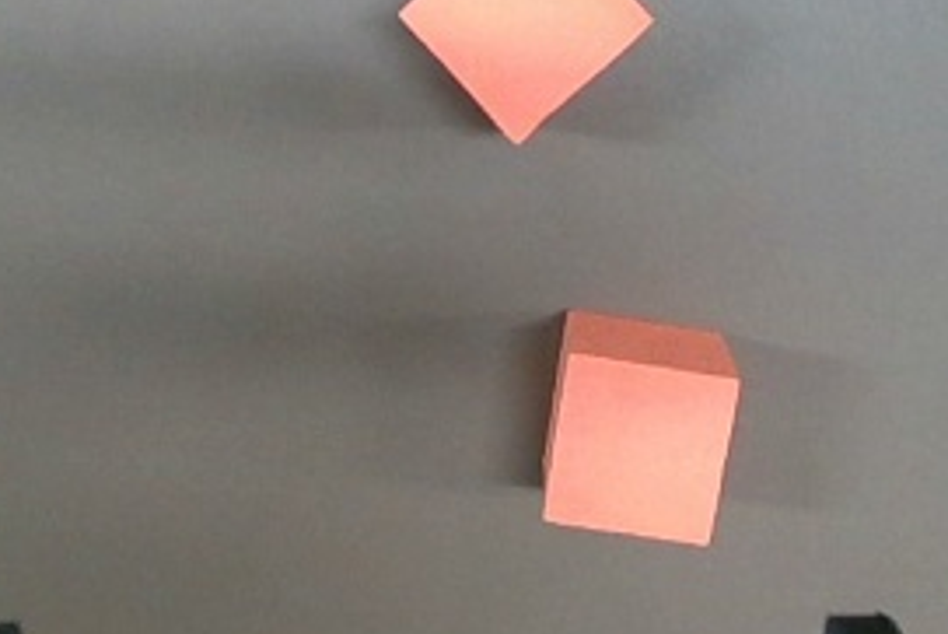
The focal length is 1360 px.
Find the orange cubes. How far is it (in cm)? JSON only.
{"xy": [641, 422], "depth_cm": 46.3}
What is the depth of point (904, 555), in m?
0.53
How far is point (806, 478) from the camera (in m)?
0.53
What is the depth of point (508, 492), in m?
0.53
